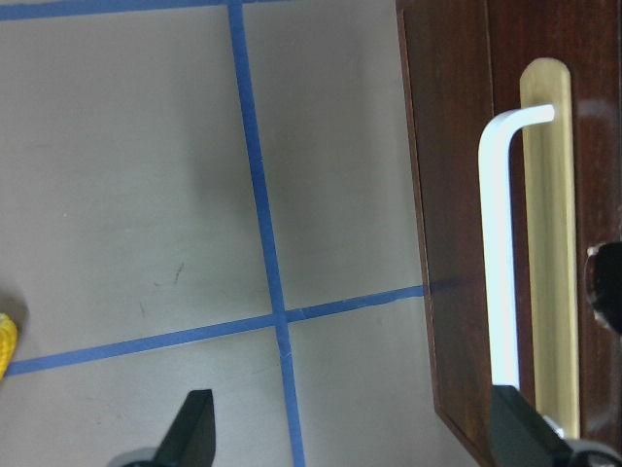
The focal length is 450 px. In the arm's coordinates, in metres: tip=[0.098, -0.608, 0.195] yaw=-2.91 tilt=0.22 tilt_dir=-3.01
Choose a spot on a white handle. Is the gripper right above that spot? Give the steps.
White handle: pixel (498, 133)
Spot straight below the gripper: (276, 276)
Error right in the image ≈ 0.078 m
Error up in the image ≈ 0.095 m
Image right, in the arm's axes = (cos(yaw), sin(yaw)) = (cos(-2.91), sin(-2.91)) = (-0.973, -0.230)
Image up, in the arm's axes = (-sin(yaw), cos(yaw)) = (0.230, -0.973)
Move = error right · image right + error up · image up = 0.078 · (-0.973, -0.230) + 0.095 · (0.230, -0.973) = (-0.054, -0.110) m
Target = tip + move = (0.098, -0.608) + (-0.054, -0.110) = (0.044, -0.718) m
Length of the move = √((-0.054)² + (-0.110)²) = 0.123 m
Lined up (within 0.02 m)? 0.123 ≥ 0.02, so no
